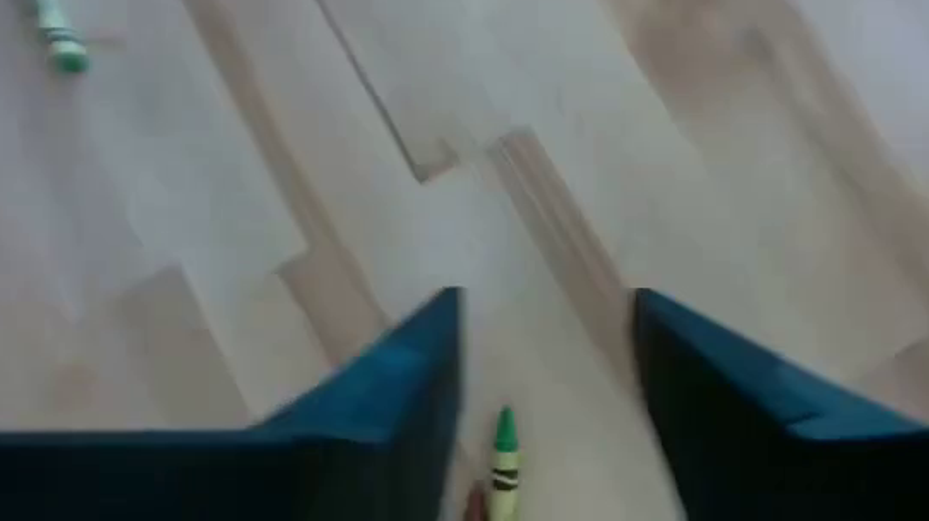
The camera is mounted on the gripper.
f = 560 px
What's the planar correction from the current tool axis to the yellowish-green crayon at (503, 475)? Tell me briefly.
Just 1.2cm to the left and 8.2cm down.
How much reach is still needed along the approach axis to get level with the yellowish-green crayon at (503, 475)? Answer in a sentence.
The yellowish-green crayon at (503, 475) is 4.2cm ahead.
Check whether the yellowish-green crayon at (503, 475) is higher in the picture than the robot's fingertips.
No.
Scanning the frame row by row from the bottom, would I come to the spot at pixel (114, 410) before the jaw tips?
Yes.
